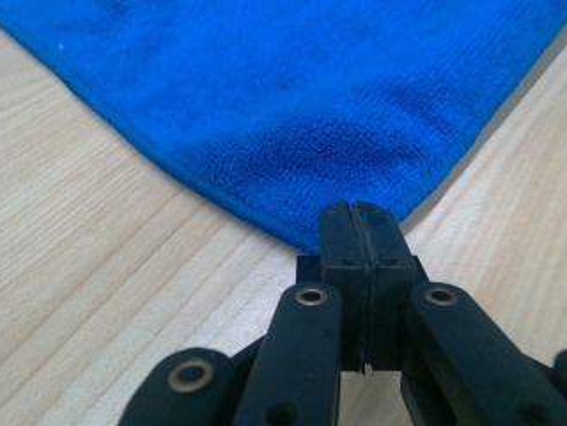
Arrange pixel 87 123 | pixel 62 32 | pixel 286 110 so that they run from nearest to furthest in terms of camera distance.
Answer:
pixel 286 110 < pixel 87 123 < pixel 62 32

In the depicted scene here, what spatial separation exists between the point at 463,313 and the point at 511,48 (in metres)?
0.126

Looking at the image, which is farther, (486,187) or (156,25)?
(156,25)

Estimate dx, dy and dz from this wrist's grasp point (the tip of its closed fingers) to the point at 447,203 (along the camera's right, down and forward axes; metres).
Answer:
(0.036, -0.011, 0.011)

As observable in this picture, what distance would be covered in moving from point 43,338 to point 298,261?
84mm

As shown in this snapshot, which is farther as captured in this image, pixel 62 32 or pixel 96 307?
pixel 62 32

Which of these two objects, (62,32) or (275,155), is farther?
(62,32)

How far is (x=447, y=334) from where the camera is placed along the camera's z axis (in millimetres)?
59

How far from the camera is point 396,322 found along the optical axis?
2.99 inches

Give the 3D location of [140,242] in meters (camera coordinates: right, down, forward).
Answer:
(-0.046, 0.010, 0.130)

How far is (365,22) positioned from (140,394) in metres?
0.159

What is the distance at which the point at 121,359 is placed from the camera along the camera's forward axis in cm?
11.4

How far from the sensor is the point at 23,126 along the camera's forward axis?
0.518 ft

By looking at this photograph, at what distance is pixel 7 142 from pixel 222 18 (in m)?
0.099

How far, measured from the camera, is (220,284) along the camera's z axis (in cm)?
12.0

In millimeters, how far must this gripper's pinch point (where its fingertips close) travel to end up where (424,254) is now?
27

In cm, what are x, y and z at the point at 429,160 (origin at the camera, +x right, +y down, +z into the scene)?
(4.4, -1.6, 11.3)

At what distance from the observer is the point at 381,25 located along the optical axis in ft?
0.519

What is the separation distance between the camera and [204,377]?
2.26 inches

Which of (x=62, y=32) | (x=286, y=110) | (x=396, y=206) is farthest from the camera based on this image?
(x=62, y=32)

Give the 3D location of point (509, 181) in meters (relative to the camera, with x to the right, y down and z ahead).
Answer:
(0.076, -0.011, 0.124)

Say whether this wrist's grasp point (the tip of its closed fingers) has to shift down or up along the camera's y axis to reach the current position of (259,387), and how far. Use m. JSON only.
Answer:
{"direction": "down", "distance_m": 0.016}

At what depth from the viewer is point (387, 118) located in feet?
0.379

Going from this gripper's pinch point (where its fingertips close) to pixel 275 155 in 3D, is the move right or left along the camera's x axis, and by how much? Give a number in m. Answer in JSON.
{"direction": "left", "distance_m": 0.020}

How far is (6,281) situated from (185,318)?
61mm

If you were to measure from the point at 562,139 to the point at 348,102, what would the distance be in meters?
0.080

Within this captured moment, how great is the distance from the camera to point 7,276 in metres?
0.130
